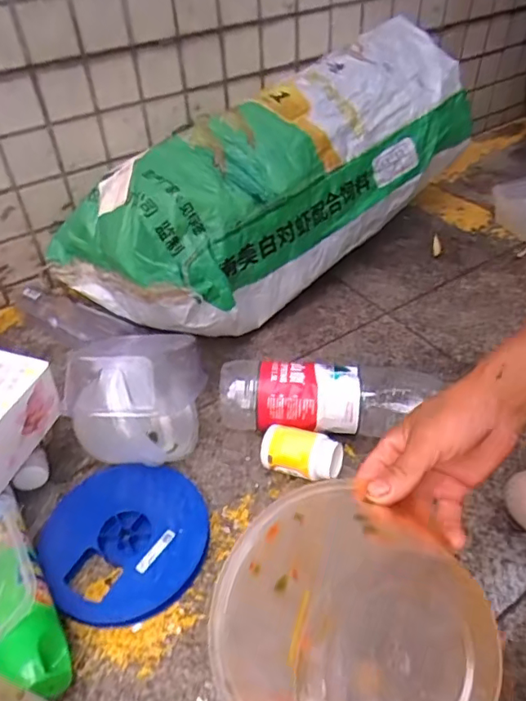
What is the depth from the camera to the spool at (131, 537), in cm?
56.8
